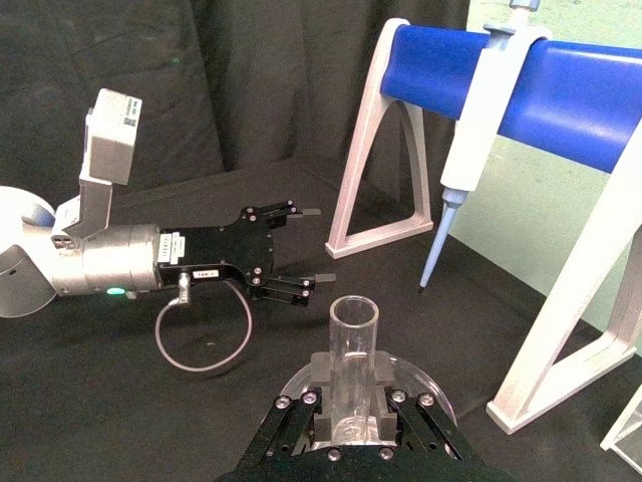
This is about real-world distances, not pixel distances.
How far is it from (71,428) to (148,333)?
0.358 ft

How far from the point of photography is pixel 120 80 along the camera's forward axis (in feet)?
2.005

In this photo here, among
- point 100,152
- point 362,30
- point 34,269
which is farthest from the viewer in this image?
point 362,30

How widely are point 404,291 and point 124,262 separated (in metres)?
0.303

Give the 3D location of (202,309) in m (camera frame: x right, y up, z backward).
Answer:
(-0.133, -0.076, -0.443)

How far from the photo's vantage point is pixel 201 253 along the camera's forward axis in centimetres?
33.6

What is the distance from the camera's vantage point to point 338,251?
0.523m

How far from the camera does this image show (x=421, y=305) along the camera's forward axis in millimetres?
449

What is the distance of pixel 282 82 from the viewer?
73.4 centimetres

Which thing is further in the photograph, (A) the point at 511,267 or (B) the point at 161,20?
(A) the point at 511,267

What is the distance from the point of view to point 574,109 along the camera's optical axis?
25.9cm

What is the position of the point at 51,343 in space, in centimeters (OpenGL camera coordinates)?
(-28.0, -10.7, -40.8)

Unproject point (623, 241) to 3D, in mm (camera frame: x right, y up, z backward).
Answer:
(185, 0, -238)

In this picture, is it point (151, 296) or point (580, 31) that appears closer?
point (151, 296)

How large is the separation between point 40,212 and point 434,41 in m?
0.381

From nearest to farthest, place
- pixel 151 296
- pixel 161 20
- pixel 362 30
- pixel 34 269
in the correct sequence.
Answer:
pixel 34 269
pixel 151 296
pixel 161 20
pixel 362 30

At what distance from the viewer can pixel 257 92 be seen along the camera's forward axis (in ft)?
2.394

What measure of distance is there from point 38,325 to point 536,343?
49.1 cm

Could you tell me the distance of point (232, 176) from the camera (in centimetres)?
75.9

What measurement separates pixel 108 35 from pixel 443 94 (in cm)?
50.4

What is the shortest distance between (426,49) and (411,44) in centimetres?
2.4

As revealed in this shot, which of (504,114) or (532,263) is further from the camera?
(532,263)

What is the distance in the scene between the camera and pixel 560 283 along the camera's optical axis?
0.886 feet
